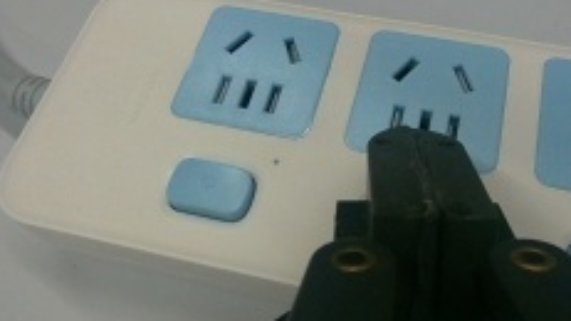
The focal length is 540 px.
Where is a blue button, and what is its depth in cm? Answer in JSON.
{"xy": [211, 186], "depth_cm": 11.5}
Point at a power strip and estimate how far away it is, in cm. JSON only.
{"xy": [186, 159], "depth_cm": 11.8}
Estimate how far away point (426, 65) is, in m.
0.129
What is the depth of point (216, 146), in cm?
12.1
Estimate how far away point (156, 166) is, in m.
0.119
